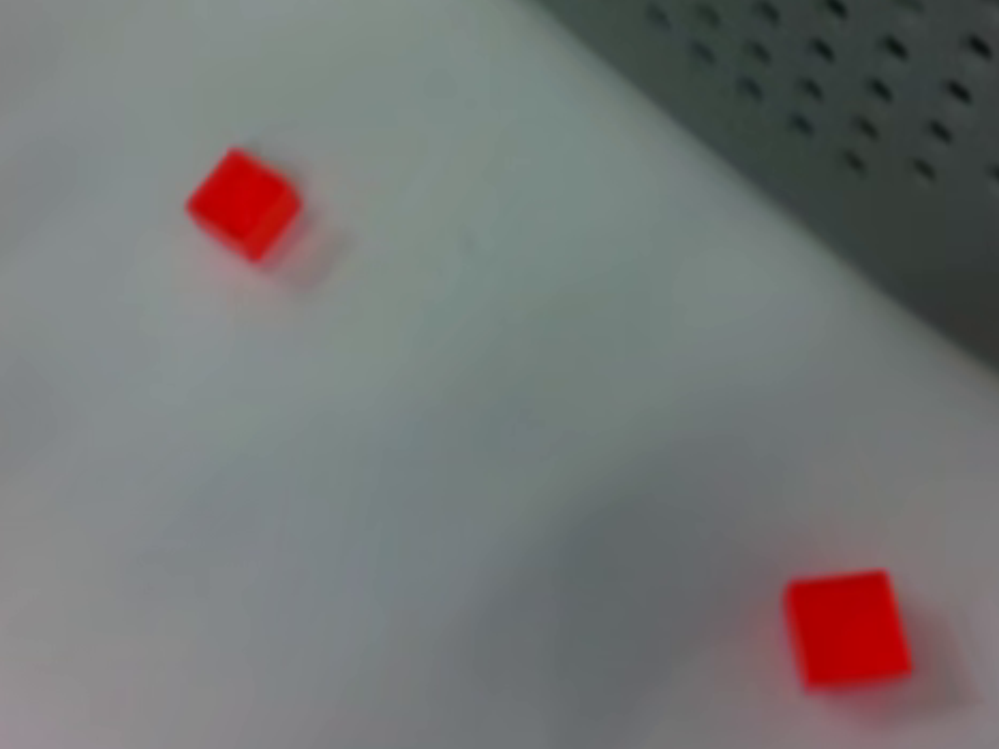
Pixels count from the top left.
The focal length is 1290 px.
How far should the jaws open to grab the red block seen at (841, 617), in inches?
Approx. 0.7 inches.

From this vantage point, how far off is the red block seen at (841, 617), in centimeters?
Approx. 20.3 centimeters.

